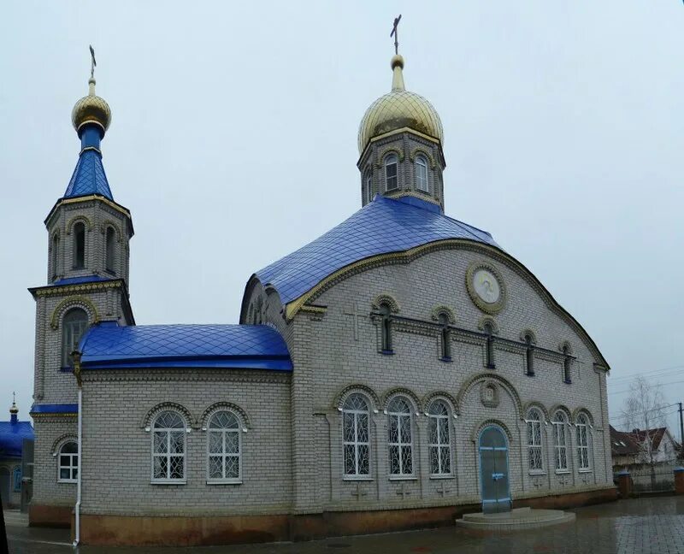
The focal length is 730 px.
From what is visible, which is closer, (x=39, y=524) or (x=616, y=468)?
(x=39, y=524)

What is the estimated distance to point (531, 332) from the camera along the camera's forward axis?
63.9 ft

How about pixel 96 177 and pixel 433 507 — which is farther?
pixel 96 177

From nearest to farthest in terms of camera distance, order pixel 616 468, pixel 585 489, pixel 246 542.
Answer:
pixel 246 542, pixel 585 489, pixel 616 468

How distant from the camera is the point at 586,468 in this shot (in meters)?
20.3

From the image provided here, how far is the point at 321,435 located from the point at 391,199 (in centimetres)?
863

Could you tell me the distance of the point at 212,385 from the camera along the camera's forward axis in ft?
45.1

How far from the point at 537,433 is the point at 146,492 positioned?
33.5 ft

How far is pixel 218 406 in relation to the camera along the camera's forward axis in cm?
1377

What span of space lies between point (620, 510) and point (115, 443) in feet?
40.1

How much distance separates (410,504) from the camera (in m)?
15.1

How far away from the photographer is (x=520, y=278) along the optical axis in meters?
19.6

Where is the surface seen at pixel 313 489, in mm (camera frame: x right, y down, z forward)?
(-540, 4003, 13750)

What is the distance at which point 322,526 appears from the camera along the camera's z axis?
1371cm

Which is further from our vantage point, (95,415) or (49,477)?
(49,477)

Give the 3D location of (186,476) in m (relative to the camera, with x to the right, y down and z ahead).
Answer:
(-2.84, 3.65, 13.34)

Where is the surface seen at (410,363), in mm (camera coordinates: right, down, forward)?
(1503, 1895, 15938)

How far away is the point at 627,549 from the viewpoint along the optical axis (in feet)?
37.6

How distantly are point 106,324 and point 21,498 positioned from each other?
9.03 meters

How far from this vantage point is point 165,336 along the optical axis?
14414 mm

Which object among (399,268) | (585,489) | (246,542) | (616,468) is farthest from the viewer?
(616,468)

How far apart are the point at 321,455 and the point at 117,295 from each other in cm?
698

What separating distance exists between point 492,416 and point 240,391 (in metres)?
6.68
